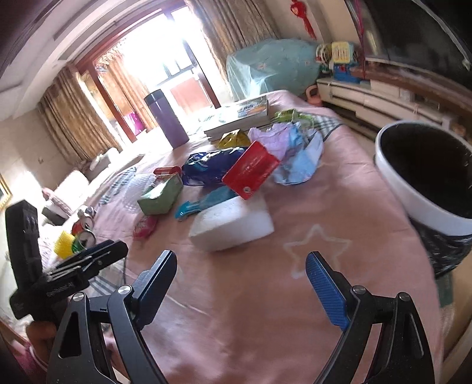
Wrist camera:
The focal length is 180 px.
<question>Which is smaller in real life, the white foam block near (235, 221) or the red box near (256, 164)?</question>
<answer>red box</answer>
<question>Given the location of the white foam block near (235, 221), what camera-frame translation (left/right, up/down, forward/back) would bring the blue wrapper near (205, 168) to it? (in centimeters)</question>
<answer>4.4 to the right / 6.5 down / 9.0 back</answer>
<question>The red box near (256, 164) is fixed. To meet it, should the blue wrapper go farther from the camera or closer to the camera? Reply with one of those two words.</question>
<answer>closer</answer>
